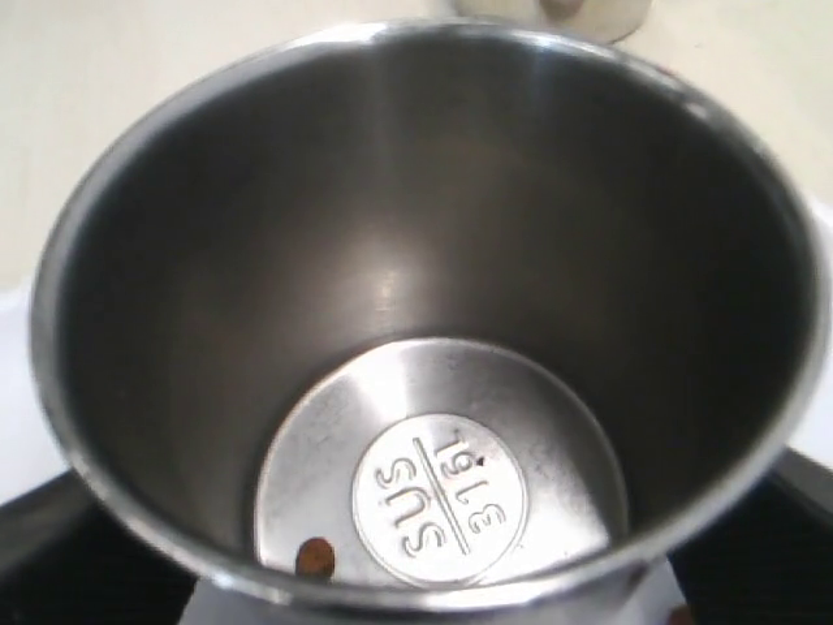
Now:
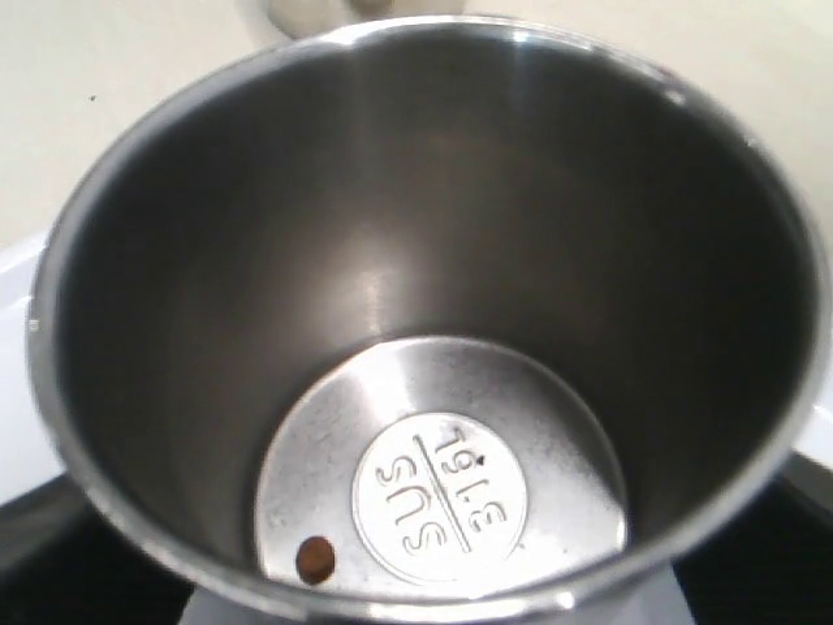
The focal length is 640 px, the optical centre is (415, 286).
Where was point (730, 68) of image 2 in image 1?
out of view
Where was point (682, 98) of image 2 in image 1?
moved
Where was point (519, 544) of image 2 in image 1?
on the gripper
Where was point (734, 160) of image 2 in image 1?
moved
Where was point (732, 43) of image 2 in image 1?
out of view
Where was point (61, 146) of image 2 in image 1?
hidden
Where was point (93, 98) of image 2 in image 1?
hidden
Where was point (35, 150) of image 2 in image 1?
hidden
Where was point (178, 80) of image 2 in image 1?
hidden
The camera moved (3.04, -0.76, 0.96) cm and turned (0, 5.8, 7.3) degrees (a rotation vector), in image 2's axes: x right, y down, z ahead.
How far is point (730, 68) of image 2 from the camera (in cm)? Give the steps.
In image 1: out of view, so can't triangulate
Depth by eye ≈ 22.7 cm
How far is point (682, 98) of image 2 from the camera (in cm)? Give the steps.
In image 1: it moved, so can't triangulate
Depth by eye ≈ 8.6 cm
